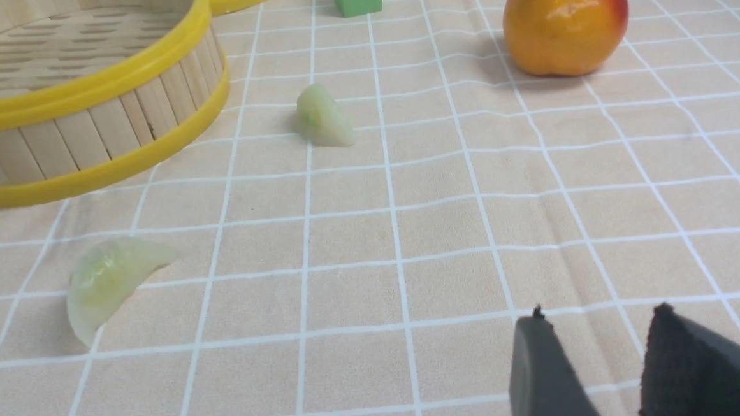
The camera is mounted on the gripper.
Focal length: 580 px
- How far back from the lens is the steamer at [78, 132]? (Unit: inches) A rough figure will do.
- 13 inches
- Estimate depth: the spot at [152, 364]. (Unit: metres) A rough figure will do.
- 0.26 metres
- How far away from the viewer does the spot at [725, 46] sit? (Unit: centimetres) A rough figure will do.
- 43 centimetres
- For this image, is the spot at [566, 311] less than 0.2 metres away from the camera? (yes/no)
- No
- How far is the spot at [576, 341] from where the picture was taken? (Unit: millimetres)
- 251 millimetres
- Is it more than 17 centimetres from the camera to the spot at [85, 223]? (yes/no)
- Yes
